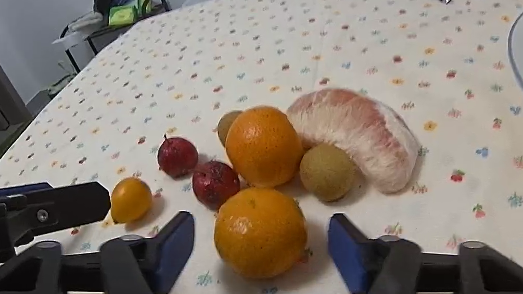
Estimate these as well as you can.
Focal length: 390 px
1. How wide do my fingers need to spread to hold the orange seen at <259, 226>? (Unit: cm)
3.7 cm
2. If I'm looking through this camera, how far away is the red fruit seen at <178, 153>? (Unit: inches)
9.1 in
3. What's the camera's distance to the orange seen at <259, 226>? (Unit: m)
0.148 m
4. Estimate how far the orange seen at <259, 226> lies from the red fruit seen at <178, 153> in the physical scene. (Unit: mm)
99 mm
